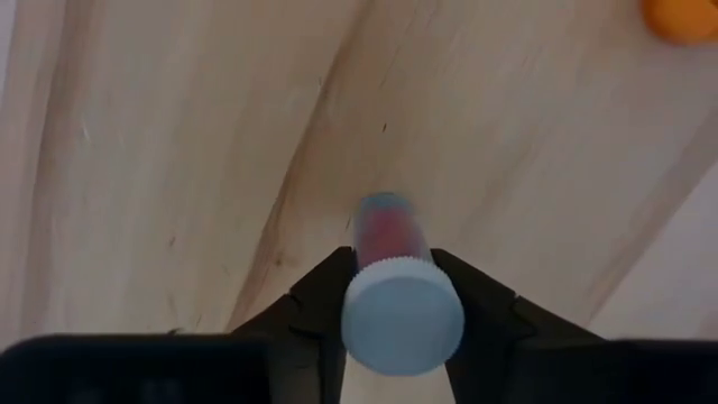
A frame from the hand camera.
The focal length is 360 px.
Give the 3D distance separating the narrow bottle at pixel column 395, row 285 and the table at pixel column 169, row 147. Approximately 100mm.
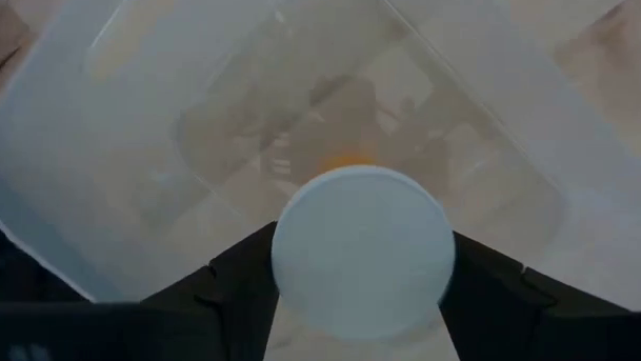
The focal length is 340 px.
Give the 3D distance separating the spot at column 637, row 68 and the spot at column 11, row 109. Approximately 307mm.
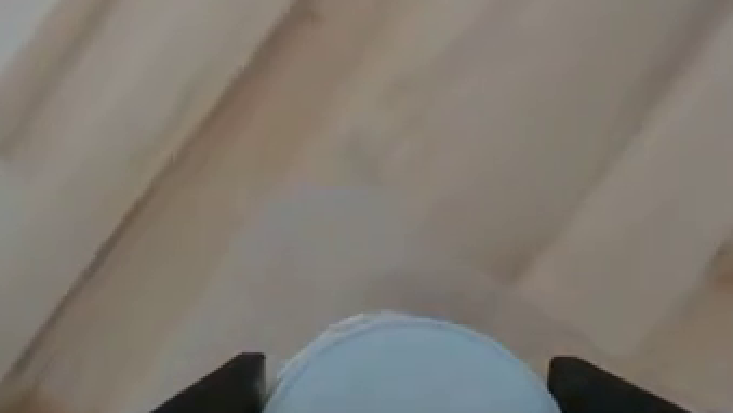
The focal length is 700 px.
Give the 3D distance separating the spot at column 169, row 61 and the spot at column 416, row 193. Approximately 120mm.
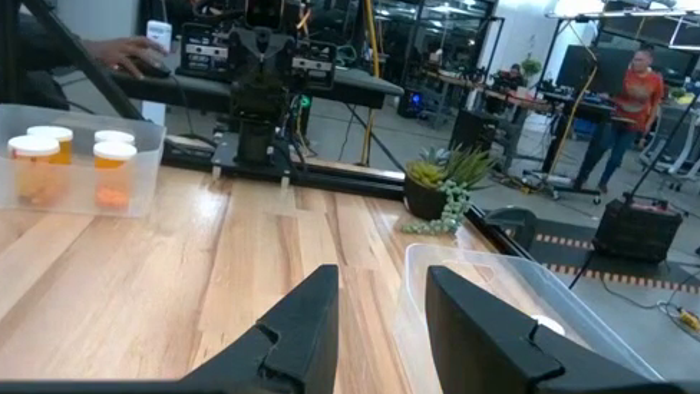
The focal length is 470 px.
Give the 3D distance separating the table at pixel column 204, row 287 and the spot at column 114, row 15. Approximately 5142mm.
